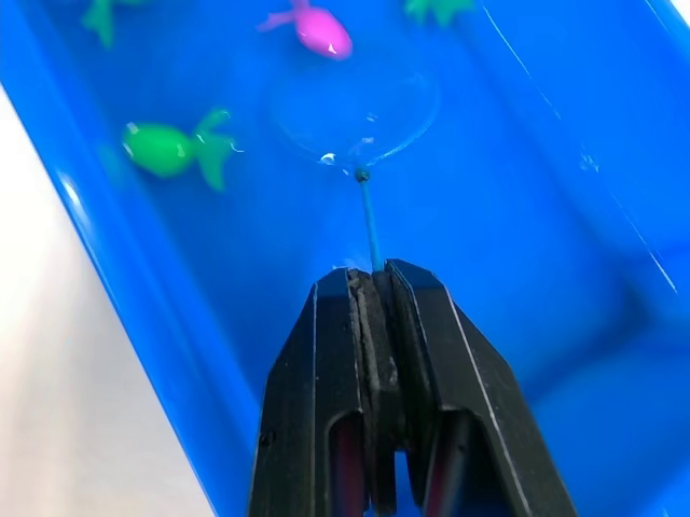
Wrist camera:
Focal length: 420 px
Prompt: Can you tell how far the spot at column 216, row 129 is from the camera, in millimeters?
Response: 154 mm.

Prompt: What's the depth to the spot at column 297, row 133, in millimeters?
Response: 161 mm.

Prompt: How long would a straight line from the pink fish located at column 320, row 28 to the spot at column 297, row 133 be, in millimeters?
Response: 43 mm.

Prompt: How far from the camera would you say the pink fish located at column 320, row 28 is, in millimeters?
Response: 163 mm.

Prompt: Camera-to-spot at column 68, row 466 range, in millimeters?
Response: 130 mm.

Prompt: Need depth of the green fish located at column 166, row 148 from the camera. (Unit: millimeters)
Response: 139 mm.

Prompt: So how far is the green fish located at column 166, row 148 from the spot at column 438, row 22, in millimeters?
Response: 131 mm.

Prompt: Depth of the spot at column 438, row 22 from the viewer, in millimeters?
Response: 187 mm.

